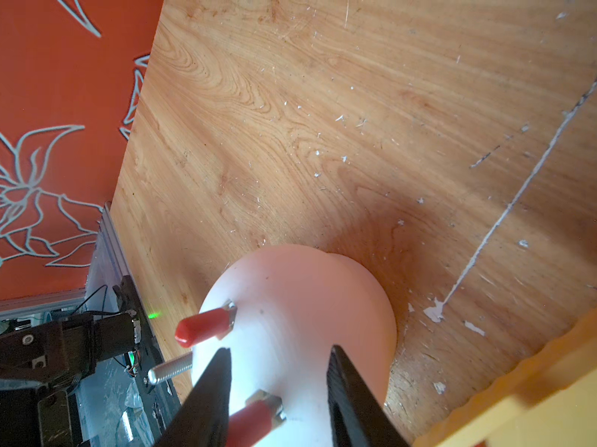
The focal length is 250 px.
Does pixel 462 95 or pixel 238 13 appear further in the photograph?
pixel 238 13

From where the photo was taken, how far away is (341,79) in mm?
211

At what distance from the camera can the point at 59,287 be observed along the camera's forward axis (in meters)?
0.63

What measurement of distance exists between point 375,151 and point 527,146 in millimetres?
83

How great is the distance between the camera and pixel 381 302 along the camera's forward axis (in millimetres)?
175

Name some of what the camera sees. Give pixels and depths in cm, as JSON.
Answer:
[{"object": "fitted sleeve", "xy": [251, 421], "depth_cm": 9.4}]

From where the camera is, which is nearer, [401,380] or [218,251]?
[401,380]

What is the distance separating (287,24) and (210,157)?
0.17 metres

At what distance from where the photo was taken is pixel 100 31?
40.8 cm

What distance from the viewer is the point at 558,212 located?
0.458ft

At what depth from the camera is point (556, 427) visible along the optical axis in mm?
138

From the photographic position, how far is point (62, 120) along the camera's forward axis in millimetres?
442

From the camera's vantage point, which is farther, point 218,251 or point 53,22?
point 53,22

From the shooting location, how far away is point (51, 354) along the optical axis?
18.7 cm

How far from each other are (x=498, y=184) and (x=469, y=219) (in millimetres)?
23

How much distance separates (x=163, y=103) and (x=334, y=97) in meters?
0.33

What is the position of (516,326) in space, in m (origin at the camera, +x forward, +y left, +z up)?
(0.149, -0.119, -0.053)

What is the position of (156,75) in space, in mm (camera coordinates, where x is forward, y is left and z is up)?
(417, 250, 244)
